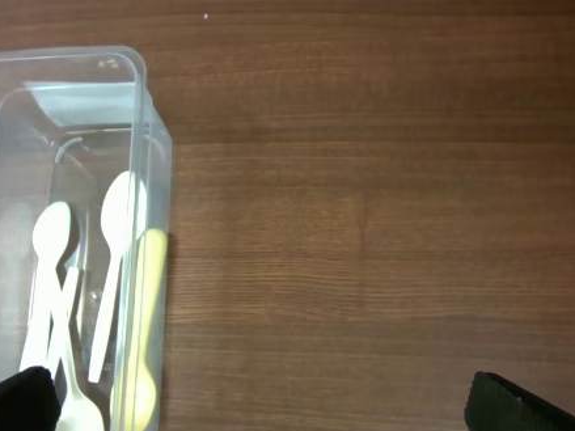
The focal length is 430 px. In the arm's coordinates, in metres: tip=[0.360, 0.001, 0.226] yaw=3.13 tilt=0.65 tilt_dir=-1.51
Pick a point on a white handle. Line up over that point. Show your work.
White handle: pixel (94, 359)
Spot straight below the gripper: (279, 348)
Gap right in the image ≈ -0.146 m
Gap up in the image ≈ -0.010 m
Image right, in the arm's axes = (cos(yaw), sin(yaw)) = (cos(3.13), sin(3.13)) = (-1.000, 0.012)
Image up, in the arm's axes = (-sin(yaw), cos(yaw)) = (-0.012, -1.000)
Move = gap right × image right + gap up × image up = -0.146 × (-1.000, 0.012) + (-0.010) × (-0.012, -1.000) = (0.146, 0.008) m
New position = tip + move = (0.360, 0.001) + (0.146, 0.008) = (0.506, 0.009) m
Length of the move = √(0.146² + 0.008²) = 0.146 m
Lined up to begin with (within 0.02 m)? 0.146 ≥ 0.02, so no
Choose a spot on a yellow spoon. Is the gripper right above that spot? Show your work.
Yellow spoon: pixel (129, 426)
Spot straight below the gripper: (279, 348)
Gap right in the image ≈ -0.106 m
Gap up in the image ≈ -0.053 m
Image right, in the arm's axes = (cos(yaw), sin(yaw)) = (cos(3.13), sin(3.13)) = (-1.000, 0.012)
Image up, in the arm's axes = (-sin(yaw), cos(yaw)) = (-0.012, -1.000)
Move = gap right × image right + gap up × image up = -0.106 × (-1.000, 0.012) + (-0.053) × (-0.012, -1.000) = (0.107, 0.052) m
New position = tip + move = (0.360, 0.001) + (0.107, 0.052) = (0.467, 0.053) m
Length of the move = √(0.107² + 0.052²) = 0.119 m
Lined up (within 0.02 m)? 0.119 ≥ 0.02, so no
